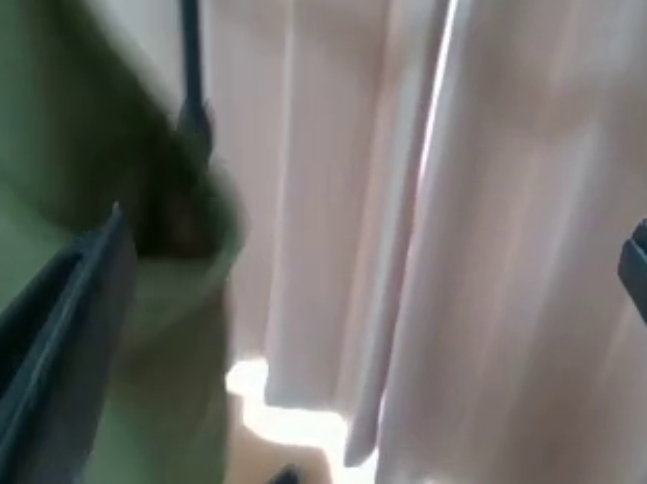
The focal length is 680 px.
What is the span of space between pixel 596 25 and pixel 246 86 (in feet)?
1.387

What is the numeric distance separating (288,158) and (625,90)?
0.411m

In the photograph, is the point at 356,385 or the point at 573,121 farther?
the point at 356,385

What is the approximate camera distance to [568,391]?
32.66 inches

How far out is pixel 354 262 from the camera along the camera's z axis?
0.913 metres

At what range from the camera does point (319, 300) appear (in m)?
0.984

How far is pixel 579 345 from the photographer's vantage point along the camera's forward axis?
0.786m

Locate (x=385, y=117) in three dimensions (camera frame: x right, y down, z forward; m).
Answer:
(0.071, -0.139, 0.760)

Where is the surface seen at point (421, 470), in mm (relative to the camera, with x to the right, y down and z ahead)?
(163, 378, 1088)

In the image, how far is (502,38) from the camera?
642 millimetres

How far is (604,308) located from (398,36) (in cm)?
37.4

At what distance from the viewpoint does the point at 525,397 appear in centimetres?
87.4

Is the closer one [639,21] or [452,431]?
[639,21]

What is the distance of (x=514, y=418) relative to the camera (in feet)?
2.960

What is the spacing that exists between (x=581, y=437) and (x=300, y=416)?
49.7cm

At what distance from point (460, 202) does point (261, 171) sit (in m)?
0.286

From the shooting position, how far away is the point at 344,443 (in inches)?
45.41

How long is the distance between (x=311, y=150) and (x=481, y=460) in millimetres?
527

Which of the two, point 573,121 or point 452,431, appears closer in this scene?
point 573,121

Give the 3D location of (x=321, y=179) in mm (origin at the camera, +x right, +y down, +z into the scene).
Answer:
(-1, -79, 860)

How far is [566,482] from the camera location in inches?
35.96
